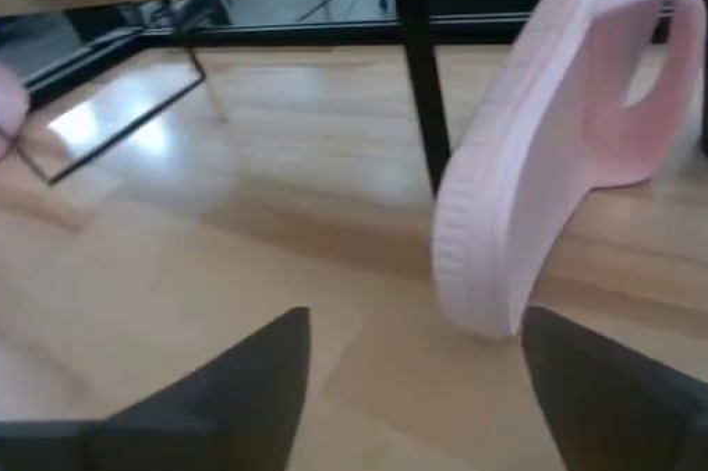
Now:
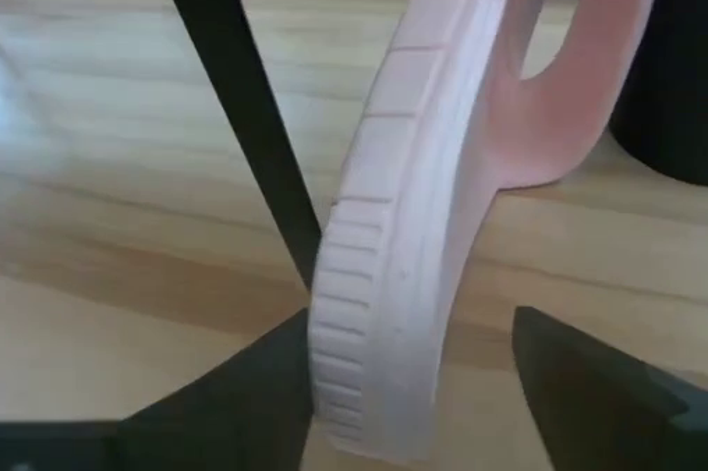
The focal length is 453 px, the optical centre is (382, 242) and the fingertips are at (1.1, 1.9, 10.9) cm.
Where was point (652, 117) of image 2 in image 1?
out of view
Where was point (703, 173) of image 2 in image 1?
out of view
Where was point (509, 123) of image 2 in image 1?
[603, 134]
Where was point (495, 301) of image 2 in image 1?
[580, 264]
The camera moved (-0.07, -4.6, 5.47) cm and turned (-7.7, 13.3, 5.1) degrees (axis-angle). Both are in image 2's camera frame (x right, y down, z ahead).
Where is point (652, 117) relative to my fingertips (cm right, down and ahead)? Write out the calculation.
Same point in image 1: out of view, so can't triangulate
Estimated depth ≈ 18.0 cm
Right of the camera ≈ 10.9 cm
Down from the camera ≈ -5.0 cm
From the fingertips = (right, down, depth) - fingertips = (10.9, -5.0, 18.0) - (1.1, 1.9, 10.9) = (9.8, -6.9, 7.1) cm
Would the fingertips close on that exact spot? no
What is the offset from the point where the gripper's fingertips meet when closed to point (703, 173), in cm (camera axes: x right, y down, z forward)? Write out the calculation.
Same point in image 1: out of view, so can't triangulate
Estimated depth ≈ 18.2 cm
Right of the camera = (x - centre x) * depth / focal length = (703 - 382) * 18.2 / 453 = 12.9 cm
Down from the camera = (y - centre y) * depth / focal length = (173 - 242) * 18.2 / 453 = -2.8 cm
From the fingertips = (right, down, depth) - fingertips = (12.9, -2.8, 18.2) - (1.1, 1.9, 10.9) = (11.8, -4.7, 7.3) cm
Would the fingertips close on that exact spot? no
